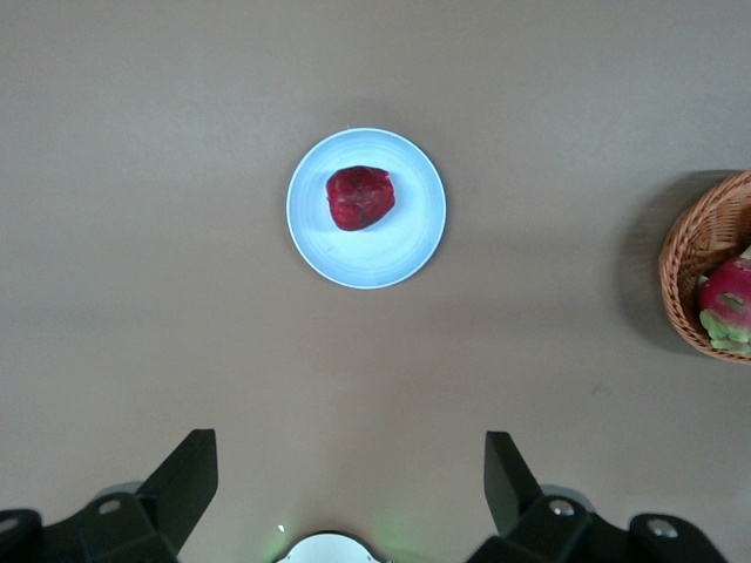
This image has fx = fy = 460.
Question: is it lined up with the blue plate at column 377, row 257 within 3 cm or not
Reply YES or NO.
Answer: NO

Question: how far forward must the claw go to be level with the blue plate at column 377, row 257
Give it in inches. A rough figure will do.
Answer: approximately 17 in

